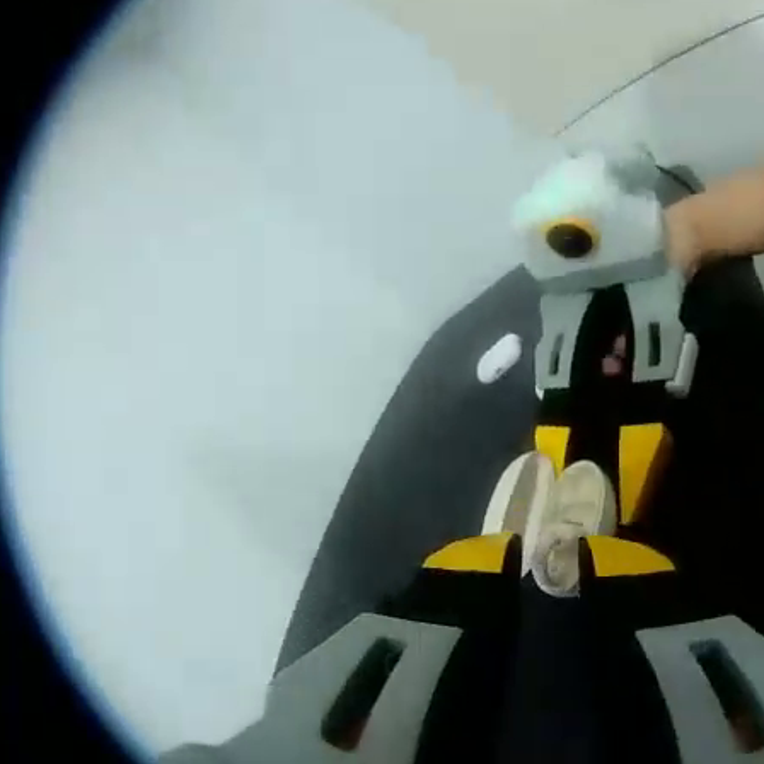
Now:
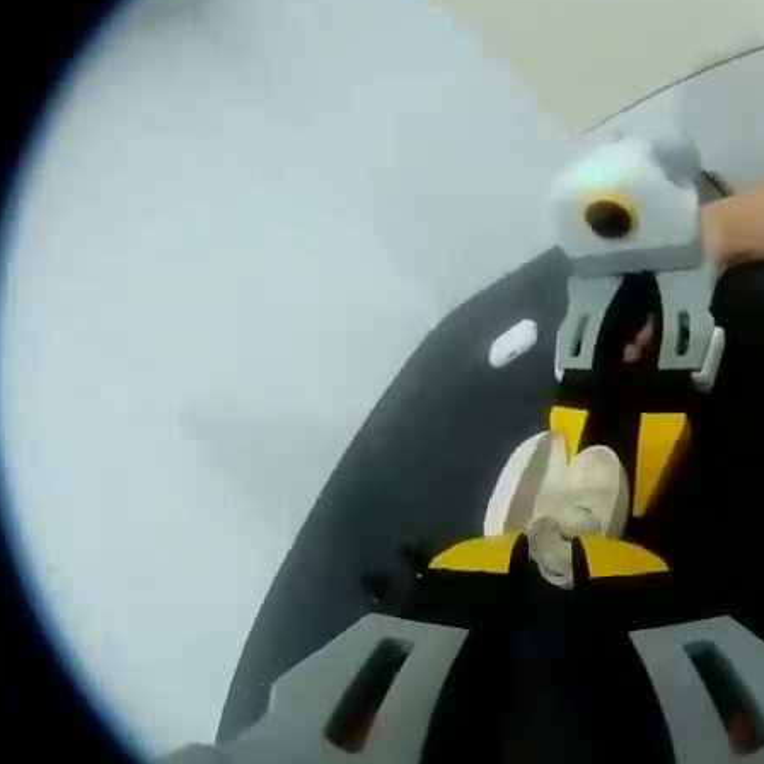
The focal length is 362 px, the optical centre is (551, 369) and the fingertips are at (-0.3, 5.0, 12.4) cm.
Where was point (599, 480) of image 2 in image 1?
[585, 494]
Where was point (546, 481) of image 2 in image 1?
[535, 499]
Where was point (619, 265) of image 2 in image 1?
[587, 281]
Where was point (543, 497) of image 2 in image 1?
[534, 514]
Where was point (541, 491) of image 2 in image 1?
[531, 509]
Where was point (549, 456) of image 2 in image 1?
[537, 474]
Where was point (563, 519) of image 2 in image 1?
[555, 531]
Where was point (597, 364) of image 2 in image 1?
[575, 380]
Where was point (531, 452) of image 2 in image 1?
[519, 472]
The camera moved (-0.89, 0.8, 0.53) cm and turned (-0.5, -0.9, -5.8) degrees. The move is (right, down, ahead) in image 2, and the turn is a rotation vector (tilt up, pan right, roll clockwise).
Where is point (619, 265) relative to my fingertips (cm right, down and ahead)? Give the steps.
Match in image 1: (587, 281)
Lens distortion: too large to triangulate
Depth ≈ 19.1 cm
Right of the camera ≈ 3.8 cm
Down from the camera ≈ -5.7 cm
Offset = (right, down, depth) - fingertips = (3.8, -5.7, 19.1) - (-0.3, 5.0, 12.4) = (4.1, -10.7, 6.7) cm
Between the fingers? no
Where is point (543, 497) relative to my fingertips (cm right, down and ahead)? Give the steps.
Match in image 1: (534, 514)
Lens distortion: too large to triangulate
Depth ≈ 14.9 cm
Right of the camera ≈ -0.3 cm
Down from the camera ≈ 5.5 cm
Offset = (right, down, depth) - fingertips = (-0.3, 5.5, 14.9) - (-0.3, 5.0, 12.4) = (0.0, 0.5, 2.5) cm
Between the fingers? no
